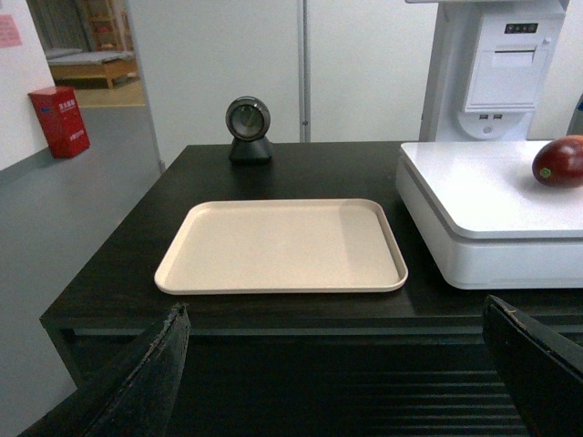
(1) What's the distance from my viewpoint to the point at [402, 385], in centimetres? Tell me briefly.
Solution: 42.9 cm or so.
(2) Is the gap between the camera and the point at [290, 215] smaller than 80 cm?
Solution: yep
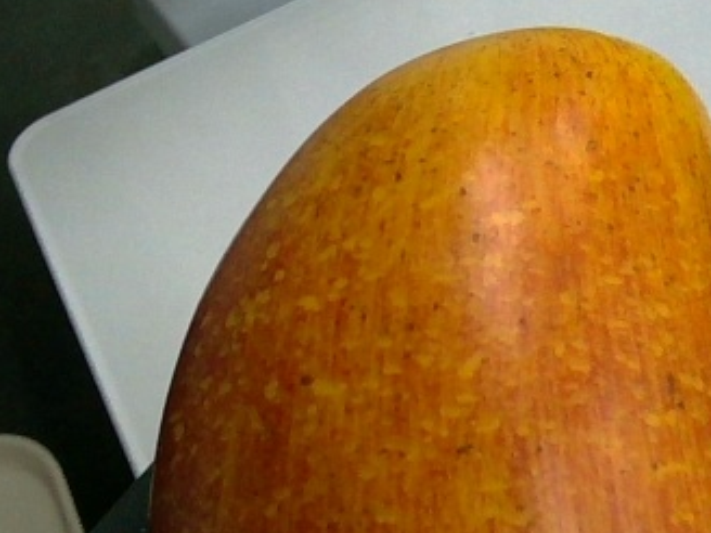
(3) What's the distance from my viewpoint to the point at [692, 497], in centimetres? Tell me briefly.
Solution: 6.1 cm or so.
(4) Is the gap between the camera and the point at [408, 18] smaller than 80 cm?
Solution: yep
